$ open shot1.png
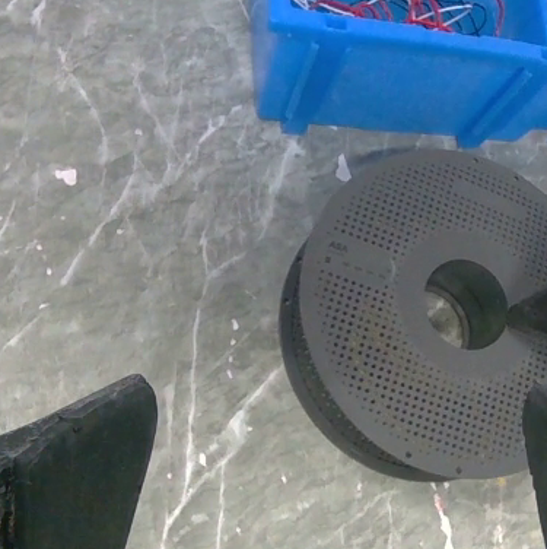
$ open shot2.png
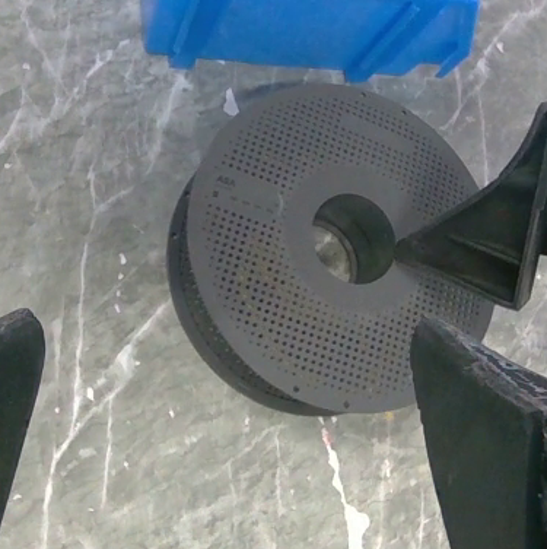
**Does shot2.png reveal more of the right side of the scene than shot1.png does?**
yes

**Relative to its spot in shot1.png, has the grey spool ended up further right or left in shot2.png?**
left

